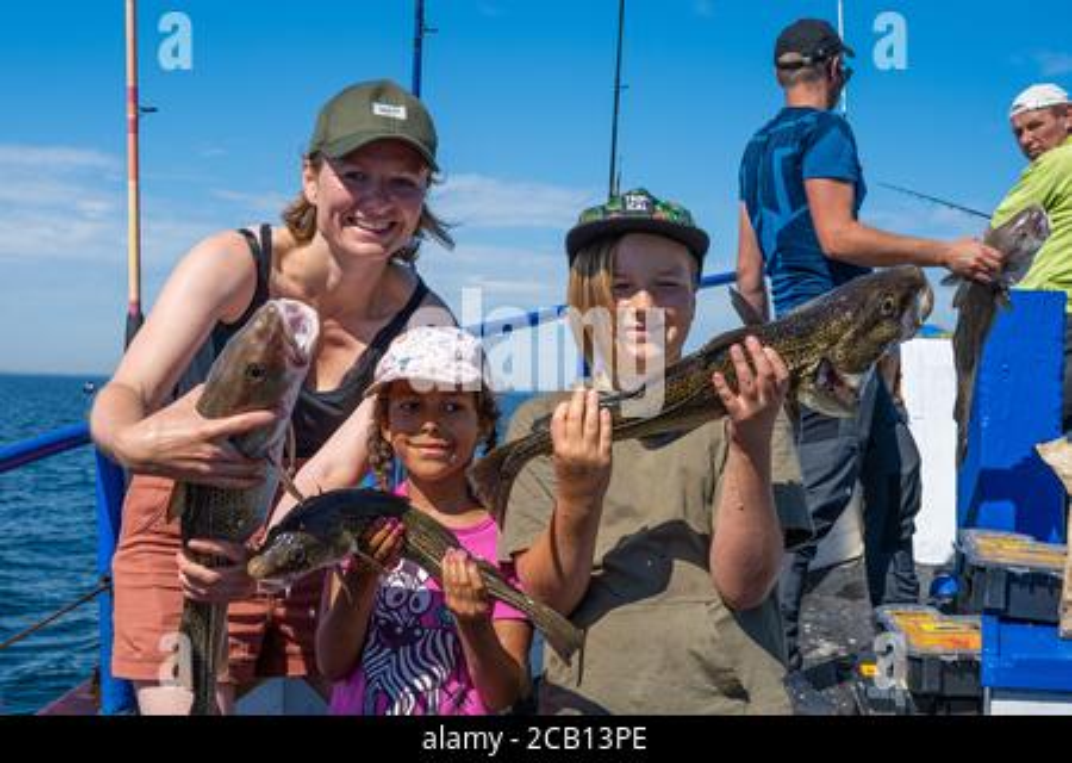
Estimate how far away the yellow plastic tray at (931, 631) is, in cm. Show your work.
Edge pixels: (881, 621), (981, 628)
Real size ≈ 38.2 cm
Size in pixels = √((981 − 881)² + (628 − 621)²) = 100 px
Focal length ≈ 1130 px
Depth = focal length × real size ÷ size in pixels = 1130 × 38.2 ÷ 100 = 431.7 cm
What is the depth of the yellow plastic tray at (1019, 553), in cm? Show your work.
Edge pixels: (960, 545), (1066, 556)
Real size ≈ 37.5 cm
Size in pixels = √((1066 − 960)² + (556 − 545)²) = 107 px
Depth = focal length × real size ÷ size in pixels = 1130 × 37.5 ÷ 107 = 396.0 cm
